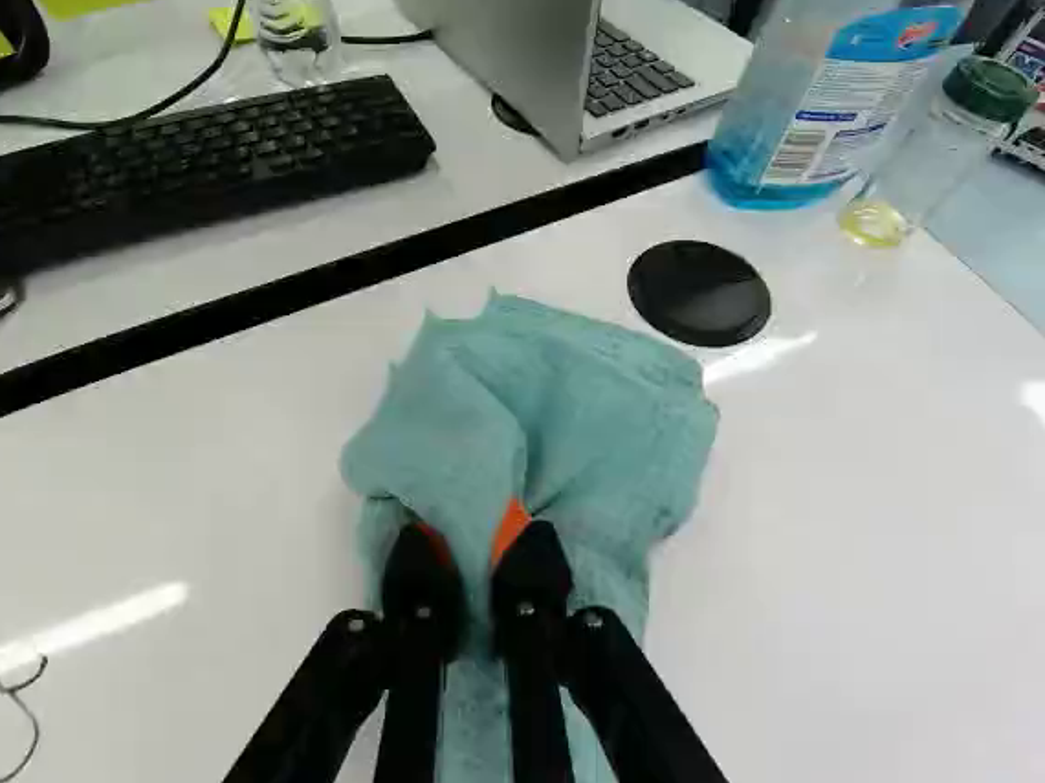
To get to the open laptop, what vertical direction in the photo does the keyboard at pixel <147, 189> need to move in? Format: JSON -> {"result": "up"}
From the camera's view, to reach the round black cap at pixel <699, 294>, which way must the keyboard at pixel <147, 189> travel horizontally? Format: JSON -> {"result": "right"}
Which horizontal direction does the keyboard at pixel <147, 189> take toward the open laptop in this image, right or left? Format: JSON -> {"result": "right"}
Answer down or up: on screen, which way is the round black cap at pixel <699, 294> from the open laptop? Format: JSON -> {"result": "down"}
